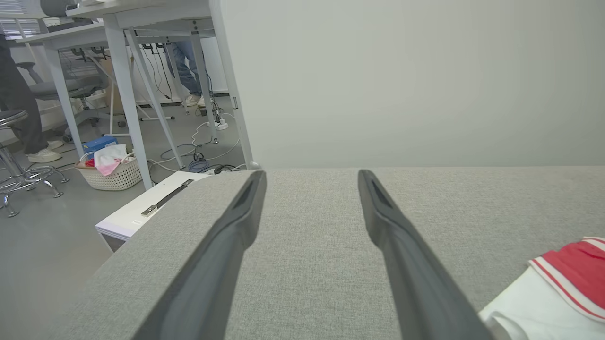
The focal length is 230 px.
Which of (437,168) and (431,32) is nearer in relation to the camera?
(437,168)

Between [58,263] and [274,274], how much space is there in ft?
3.396

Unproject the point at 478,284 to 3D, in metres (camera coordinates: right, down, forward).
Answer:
(0.166, 0.115, 0.208)

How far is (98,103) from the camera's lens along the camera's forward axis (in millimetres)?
2207

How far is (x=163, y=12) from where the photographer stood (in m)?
0.717

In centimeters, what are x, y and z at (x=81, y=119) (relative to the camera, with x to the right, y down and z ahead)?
(-212.2, -41.8, 213.6)

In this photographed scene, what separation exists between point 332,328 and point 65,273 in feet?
3.354

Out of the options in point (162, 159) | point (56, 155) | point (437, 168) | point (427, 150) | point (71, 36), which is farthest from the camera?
point (56, 155)

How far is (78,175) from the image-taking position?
1.408 metres

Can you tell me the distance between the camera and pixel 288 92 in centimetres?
62.4

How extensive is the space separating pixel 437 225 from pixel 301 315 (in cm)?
19.2

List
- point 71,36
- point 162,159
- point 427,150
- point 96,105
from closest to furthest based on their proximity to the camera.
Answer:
1. point 427,150
2. point 71,36
3. point 162,159
4. point 96,105

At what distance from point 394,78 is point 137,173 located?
1.286 metres

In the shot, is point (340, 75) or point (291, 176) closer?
point (291, 176)

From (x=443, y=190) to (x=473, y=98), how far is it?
35.3 centimetres

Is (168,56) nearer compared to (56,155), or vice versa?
(56,155)

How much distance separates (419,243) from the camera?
0.223 feet

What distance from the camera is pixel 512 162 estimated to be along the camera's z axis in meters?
0.601

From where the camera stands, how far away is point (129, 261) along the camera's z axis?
29.3 cm

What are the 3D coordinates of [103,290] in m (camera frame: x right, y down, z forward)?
(-0.231, 0.151, 0.257)

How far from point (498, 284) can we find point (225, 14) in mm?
700

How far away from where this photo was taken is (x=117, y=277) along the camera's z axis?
0.271 meters

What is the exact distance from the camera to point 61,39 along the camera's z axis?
3.429 feet
